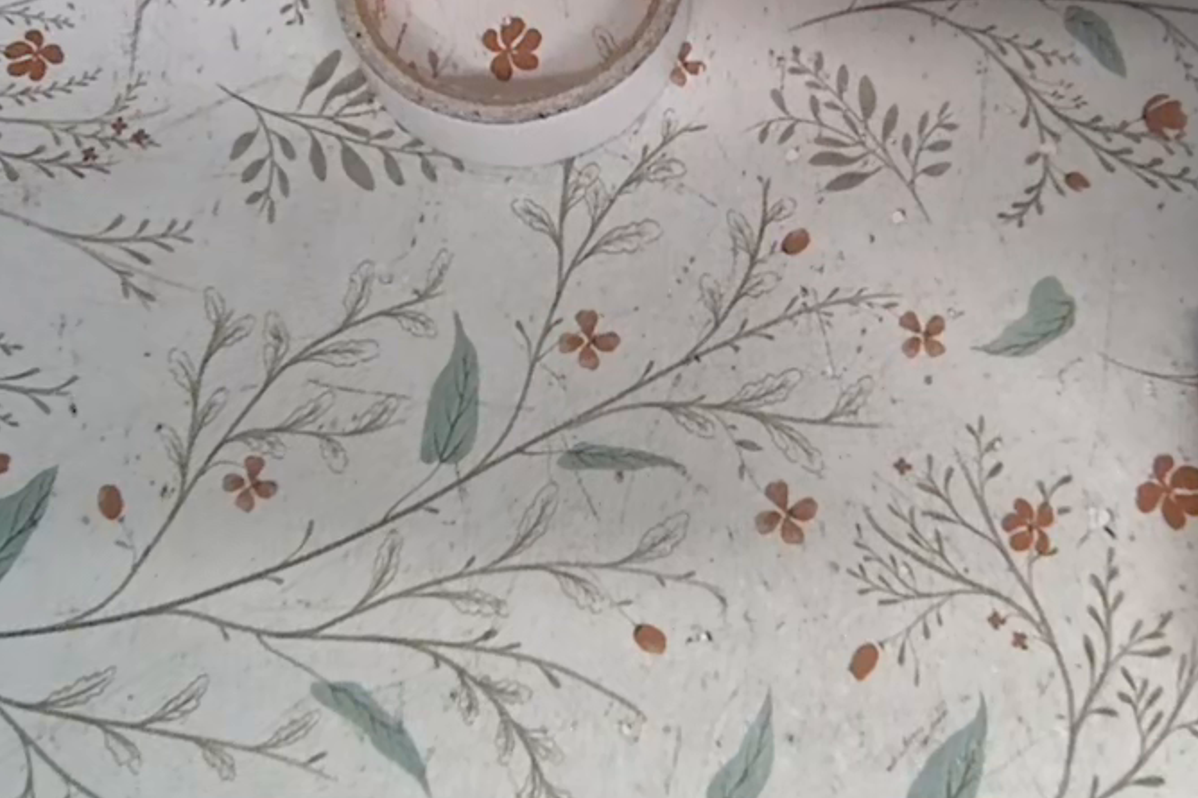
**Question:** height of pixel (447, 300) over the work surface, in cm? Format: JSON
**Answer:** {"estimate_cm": 0.0}

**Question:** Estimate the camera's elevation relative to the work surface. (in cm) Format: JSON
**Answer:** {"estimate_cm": 29.0}

